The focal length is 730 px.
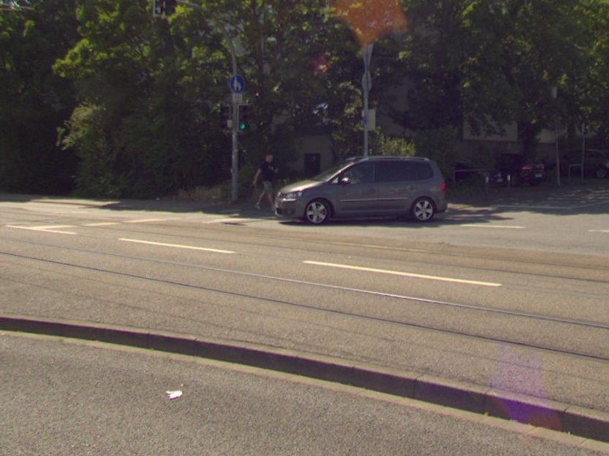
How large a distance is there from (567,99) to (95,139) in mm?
21054

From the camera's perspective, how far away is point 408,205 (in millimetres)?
17837

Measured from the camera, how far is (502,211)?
2162 cm

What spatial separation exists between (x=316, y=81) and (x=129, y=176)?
457 inches

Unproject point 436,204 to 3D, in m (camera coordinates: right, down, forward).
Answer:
(3.31, -0.58, 18.02)

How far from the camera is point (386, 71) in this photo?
25929 millimetres

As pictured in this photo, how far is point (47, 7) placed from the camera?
35670 mm

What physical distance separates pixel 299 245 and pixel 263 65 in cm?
1550

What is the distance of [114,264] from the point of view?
10317 mm

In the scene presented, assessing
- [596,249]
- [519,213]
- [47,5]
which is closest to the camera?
[596,249]

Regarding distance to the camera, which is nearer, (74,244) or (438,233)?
(74,244)

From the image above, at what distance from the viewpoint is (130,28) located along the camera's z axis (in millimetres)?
26711

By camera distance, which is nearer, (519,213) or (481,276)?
(481,276)

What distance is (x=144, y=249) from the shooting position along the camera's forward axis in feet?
39.3

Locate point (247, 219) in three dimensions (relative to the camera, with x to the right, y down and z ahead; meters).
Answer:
(-1.59, -0.26, 21.12)

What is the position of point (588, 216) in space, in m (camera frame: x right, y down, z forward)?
(7.55, -0.27, 18.85)

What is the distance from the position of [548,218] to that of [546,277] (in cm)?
1089

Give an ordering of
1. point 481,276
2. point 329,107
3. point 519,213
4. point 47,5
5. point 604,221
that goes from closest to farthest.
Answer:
point 481,276 < point 604,221 < point 519,213 < point 329,107 < point 47,5

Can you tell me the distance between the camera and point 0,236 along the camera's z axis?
14547 millimetres

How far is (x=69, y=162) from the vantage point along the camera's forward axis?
125 feet

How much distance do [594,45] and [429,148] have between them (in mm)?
11004

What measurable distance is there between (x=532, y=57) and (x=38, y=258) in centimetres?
2577

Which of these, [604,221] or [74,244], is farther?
[604,221]
